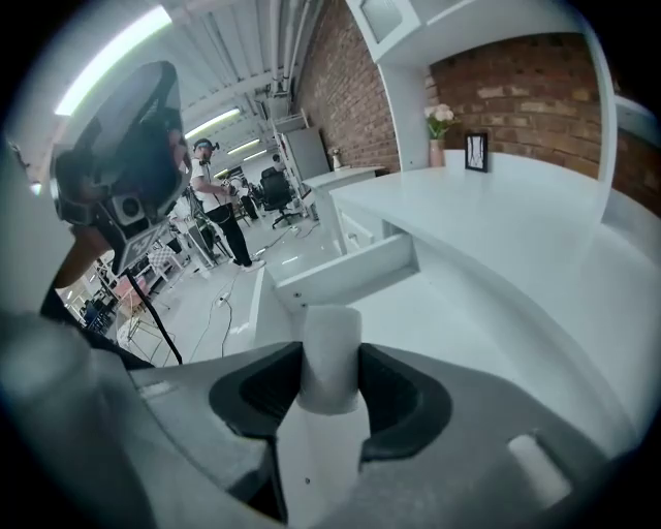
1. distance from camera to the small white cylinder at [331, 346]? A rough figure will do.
approximately 98 mm
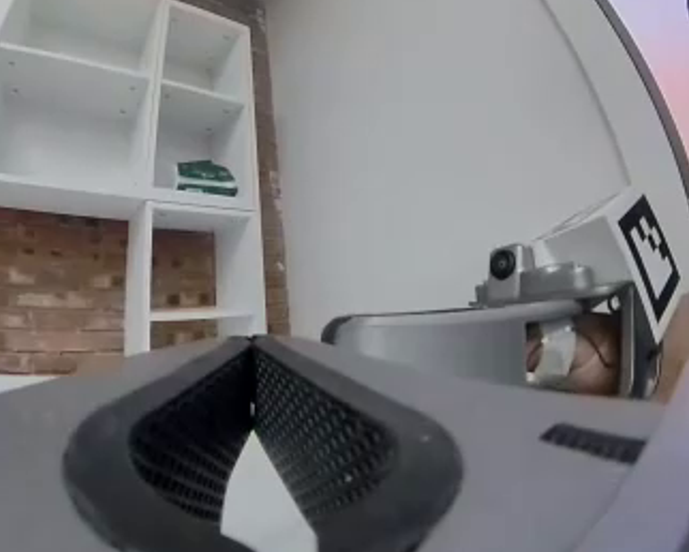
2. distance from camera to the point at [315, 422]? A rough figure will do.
approximately 89 mm
